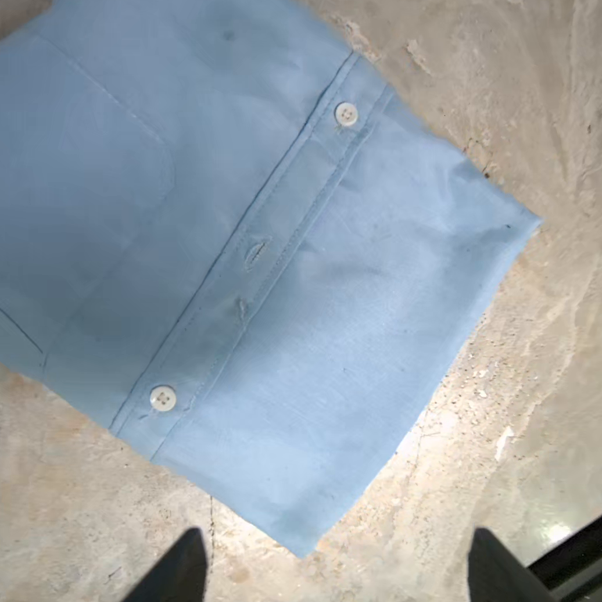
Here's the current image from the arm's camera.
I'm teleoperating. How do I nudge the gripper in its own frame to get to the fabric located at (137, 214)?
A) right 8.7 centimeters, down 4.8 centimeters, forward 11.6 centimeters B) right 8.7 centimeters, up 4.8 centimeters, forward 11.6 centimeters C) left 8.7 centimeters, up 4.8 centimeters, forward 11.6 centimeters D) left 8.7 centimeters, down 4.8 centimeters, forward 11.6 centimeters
C) left 8.7 centimeters, up 4.8 centimeters, forward 11.6 centimeters
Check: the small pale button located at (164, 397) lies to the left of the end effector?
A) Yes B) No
A) Yes
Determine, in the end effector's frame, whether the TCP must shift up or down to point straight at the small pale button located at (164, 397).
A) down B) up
A) down
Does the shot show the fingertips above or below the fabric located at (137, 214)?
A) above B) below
B) below
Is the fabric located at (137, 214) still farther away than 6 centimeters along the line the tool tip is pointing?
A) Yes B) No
A) Yes
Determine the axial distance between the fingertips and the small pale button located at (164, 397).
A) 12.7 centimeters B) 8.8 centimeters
B) 8.8 centimeters
